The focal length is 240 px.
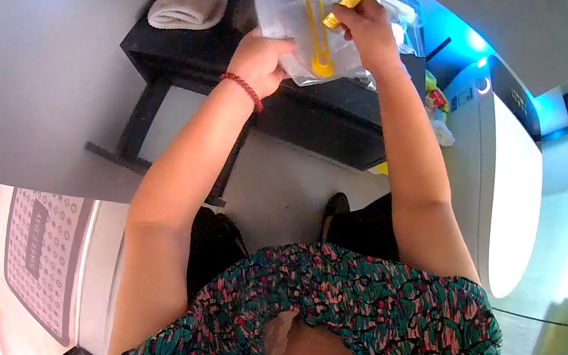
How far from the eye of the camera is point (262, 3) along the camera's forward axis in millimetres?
257

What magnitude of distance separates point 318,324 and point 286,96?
2.173 feet

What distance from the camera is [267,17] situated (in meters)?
0.263

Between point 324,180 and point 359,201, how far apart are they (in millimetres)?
139

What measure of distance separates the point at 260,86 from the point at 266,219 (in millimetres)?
536

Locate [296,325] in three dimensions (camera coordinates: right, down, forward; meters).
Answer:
(0.014, 0.144, 0.199)

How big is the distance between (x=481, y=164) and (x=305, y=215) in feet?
1.795

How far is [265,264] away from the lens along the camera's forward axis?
0.283 metres

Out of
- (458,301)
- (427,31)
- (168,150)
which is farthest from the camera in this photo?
(427,31)

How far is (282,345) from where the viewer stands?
0.172 metres

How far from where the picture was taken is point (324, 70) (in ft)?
0.922

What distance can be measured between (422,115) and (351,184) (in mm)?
522

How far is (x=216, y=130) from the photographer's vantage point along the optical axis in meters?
0.245

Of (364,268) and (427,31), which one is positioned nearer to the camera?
(364,268)

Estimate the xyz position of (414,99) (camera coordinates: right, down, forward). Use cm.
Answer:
(15.8, -9.2, 24.0)

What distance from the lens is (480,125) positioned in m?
0.462

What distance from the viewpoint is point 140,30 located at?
342 mm

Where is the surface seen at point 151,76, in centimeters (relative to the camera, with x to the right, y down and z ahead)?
(-28.6, -22.4, 42.3)

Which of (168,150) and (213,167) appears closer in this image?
(168,150)

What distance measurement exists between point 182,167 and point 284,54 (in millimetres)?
191

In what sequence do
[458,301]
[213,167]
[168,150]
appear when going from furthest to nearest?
[213,167] > [168,150] > [458,301]

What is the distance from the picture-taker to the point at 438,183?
10.27 inches
